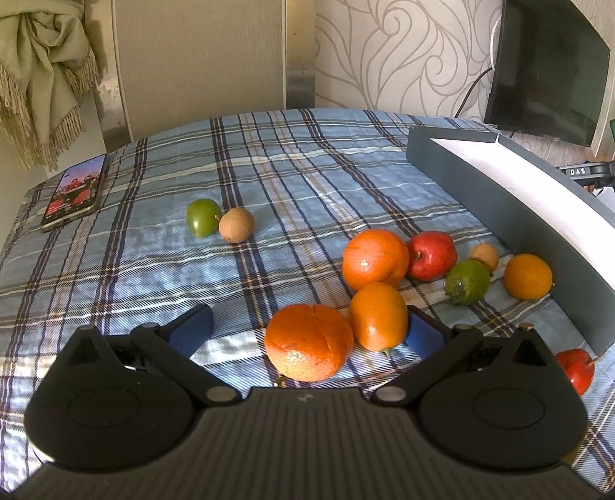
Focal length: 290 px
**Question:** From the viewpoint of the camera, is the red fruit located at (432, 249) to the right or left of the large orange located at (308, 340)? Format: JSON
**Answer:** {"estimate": "right"}

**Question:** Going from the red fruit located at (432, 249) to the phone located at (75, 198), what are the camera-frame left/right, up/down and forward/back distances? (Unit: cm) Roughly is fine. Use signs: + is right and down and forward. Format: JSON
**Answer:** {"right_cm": -33, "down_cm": -5, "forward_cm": 8}

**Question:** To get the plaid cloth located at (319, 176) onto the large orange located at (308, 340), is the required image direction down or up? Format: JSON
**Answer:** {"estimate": "down"}

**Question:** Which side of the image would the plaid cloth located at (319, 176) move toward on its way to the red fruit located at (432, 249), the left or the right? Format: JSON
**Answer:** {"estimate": "right"}

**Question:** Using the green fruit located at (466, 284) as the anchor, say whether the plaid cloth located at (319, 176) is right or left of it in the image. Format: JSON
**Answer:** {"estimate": "left"}

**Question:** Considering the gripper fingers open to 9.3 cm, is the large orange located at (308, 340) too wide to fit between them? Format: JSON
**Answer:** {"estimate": false}

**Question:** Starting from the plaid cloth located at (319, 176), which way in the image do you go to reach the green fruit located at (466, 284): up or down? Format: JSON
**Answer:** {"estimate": "down"}

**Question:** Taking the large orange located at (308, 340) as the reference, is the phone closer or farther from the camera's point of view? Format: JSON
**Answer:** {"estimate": "farther"}

